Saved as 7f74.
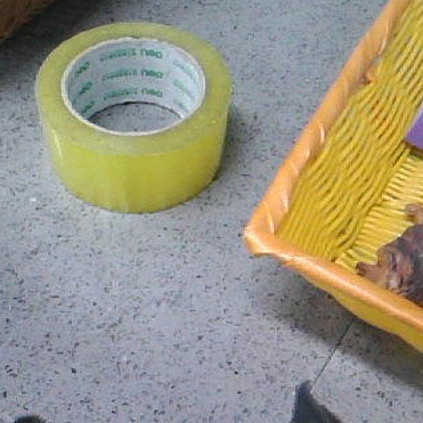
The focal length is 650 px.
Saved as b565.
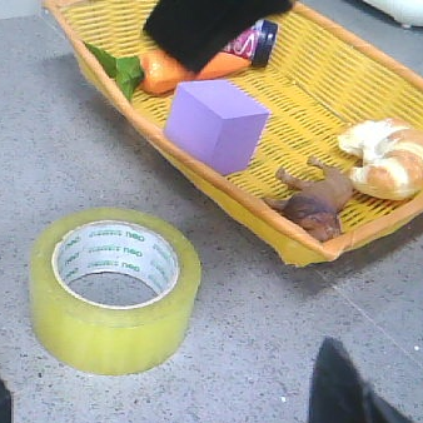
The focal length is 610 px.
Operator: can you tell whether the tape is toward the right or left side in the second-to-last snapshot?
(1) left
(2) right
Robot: 1
